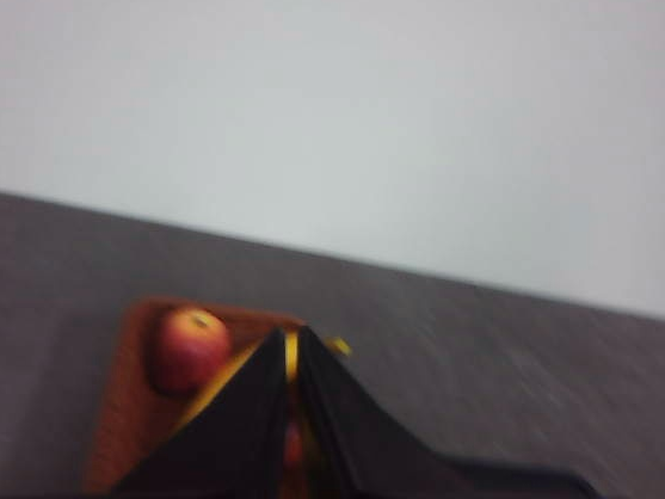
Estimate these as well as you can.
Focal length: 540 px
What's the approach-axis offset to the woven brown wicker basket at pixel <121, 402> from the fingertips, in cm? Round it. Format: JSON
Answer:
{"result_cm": 24}
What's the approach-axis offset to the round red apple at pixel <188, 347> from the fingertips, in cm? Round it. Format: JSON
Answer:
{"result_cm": 30}
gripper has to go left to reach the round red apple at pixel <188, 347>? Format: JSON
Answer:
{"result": true}
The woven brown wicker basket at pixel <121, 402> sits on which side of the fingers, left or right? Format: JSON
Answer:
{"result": "left"}
